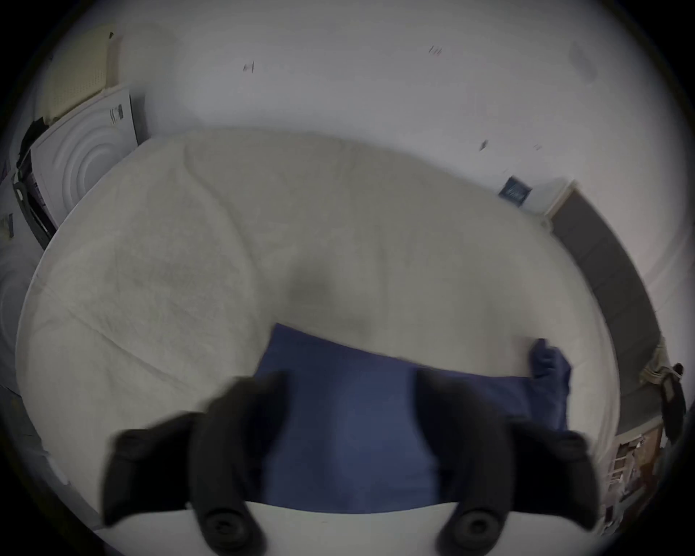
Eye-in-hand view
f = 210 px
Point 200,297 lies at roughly 0.212m from the camera.
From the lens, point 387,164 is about 0.556m away.
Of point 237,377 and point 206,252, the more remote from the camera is point 206,252.
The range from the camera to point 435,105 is 0.543m.
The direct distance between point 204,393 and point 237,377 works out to 0.044m.
